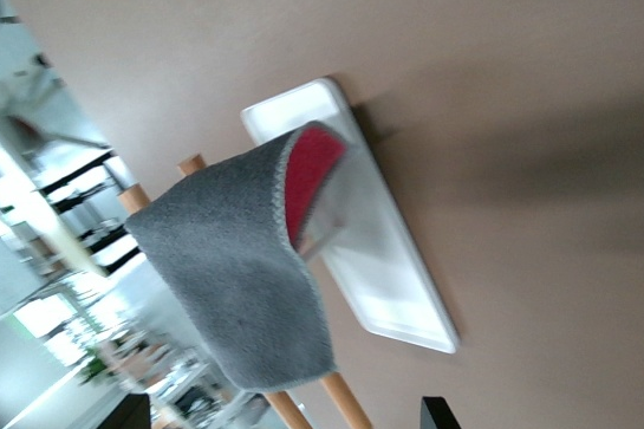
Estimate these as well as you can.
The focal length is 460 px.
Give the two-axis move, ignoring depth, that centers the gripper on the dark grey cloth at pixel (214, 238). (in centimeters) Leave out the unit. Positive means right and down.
(-4.4, -5.1)

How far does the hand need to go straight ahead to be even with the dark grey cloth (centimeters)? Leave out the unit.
8.4

